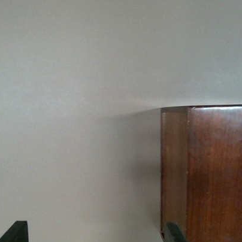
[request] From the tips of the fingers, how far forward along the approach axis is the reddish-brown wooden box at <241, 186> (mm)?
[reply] Approx. 241 mm.
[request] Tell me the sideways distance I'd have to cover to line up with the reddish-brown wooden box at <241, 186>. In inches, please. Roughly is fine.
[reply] 9 in to the right.
